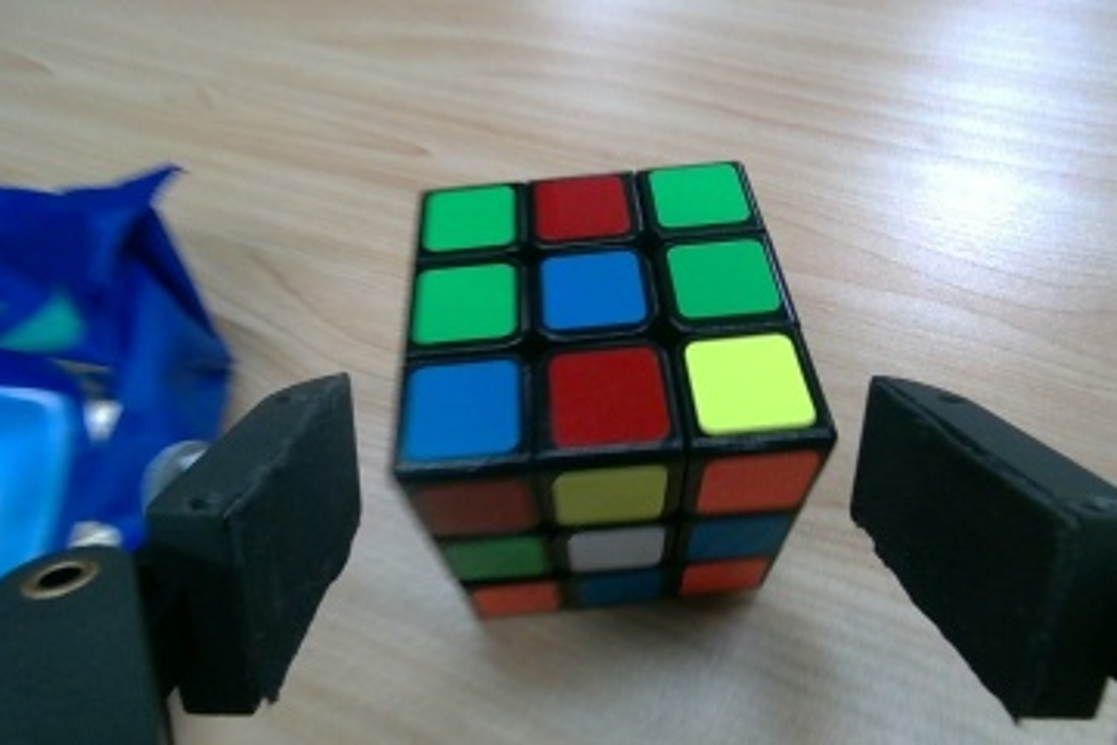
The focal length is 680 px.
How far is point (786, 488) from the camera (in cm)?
7.8
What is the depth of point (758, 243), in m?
0.086
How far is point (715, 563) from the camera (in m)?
0.104
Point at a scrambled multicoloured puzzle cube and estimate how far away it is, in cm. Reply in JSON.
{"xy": [609, 386], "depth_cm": 7.5}
